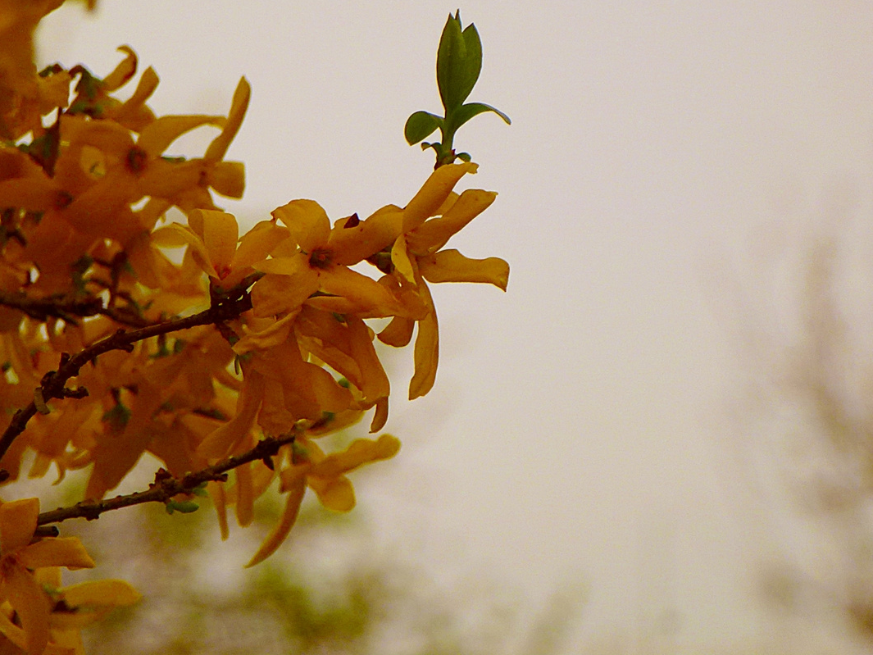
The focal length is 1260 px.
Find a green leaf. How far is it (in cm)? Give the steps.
Pixel: (458, 61)
Opposite edges: (451, 110), (456, 13)
Apparent span = √((456 - 451)² + (110 - 13)²) = 97 px
Actual span ≈ 1.6 cm
Distance = focal length · actual span / apparent span = 1260 · 1.6 / 97 = 20.8 cm
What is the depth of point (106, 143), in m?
0.208
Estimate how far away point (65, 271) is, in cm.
21.1
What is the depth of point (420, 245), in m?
0.183
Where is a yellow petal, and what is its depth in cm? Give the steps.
Pixel: (425, 351)
Opposite edges: (421, 395), (425, 282)
Apparent span = √((425 - 421)² + (395 - 282)²) = 113 px
Actual span ≈ 1.6 cm
Distance = focal length · actual span / apparent span = 1260 · 1.6 / 113 = 17.8 cm
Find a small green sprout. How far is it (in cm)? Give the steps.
Pixel: (452, 92)
Opposite edges: (434, 168), (467, 25)
Apparent span = √((467 - 434)² + (168 - 25)²) = 147 px
Actual span ≈ 2.4 cm
Distance = focal length · actual span / apparent span = 1260 · 2.4 / 147 = 20.6 cm
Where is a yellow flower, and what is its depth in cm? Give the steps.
Pixel: (436, 265)
Opposite edges: (410, 397), (456, 163)
Apparent span = √((456 - 410)² + (397 - 163)²) = 238 px
Actual span ≈ 3.4 cm
Distance = focal length · actual span / apparent span = 1260 · 3.4 / 238 = 18.0 cm
